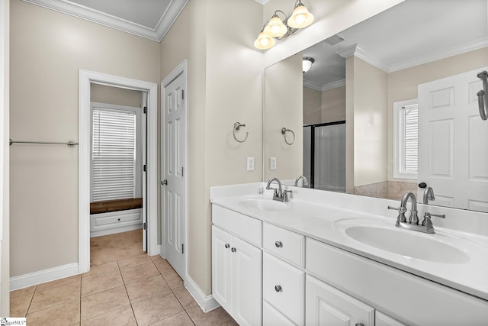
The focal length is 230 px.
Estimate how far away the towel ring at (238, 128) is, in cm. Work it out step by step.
Opposite edges: (239, 122), (239, 143)
Physical size ≈ 18.1 cm
Size in pixels = 143 − 122 = 21 px
Distance from the camera = focal length × physical size / size in pixels = 230 × 18.1 / 21 = 198.2 cm
